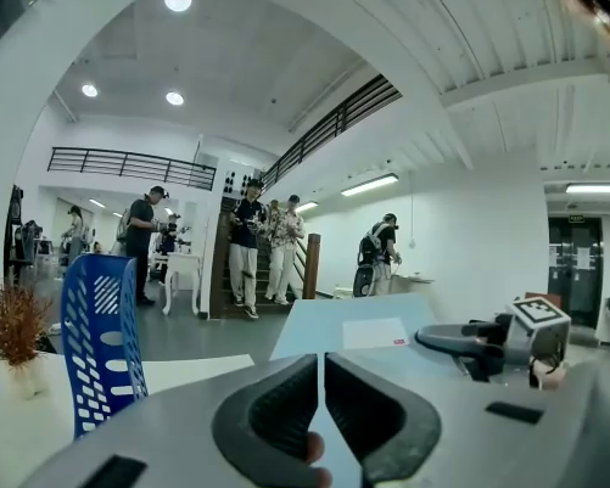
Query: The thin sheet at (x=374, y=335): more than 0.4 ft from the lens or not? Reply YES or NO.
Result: YES.
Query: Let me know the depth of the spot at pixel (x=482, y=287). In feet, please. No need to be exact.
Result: 6 ft.
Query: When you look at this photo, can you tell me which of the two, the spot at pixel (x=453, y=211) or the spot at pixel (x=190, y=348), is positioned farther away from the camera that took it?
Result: The spot at pixel (x=453, y=211).
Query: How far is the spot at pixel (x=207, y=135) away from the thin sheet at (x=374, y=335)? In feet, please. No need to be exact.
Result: 25 ft.
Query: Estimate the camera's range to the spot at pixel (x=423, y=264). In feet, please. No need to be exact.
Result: 8 ft.
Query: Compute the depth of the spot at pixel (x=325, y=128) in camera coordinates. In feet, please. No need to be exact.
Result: 11 ft.
